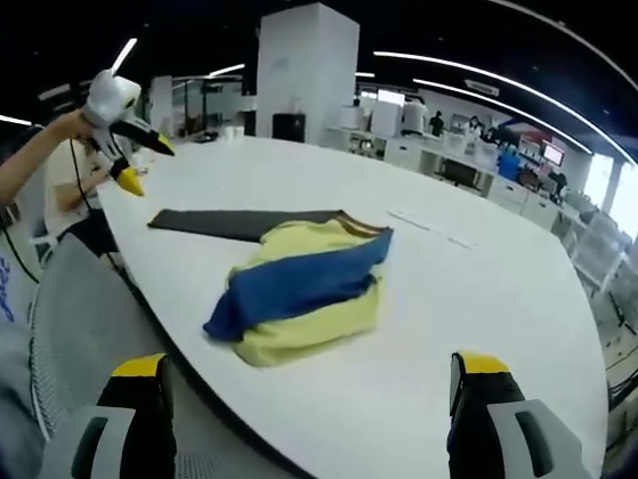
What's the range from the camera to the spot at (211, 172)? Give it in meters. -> 0.845 m.
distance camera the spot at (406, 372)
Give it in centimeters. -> 25.0 cm.
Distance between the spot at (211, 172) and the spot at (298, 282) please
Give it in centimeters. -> 70.8 cm.
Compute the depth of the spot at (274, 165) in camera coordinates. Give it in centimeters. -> 94.3 cm.
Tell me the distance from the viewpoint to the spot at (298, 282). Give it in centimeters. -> 34.4 cm.
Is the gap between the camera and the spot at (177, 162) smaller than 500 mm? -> No.
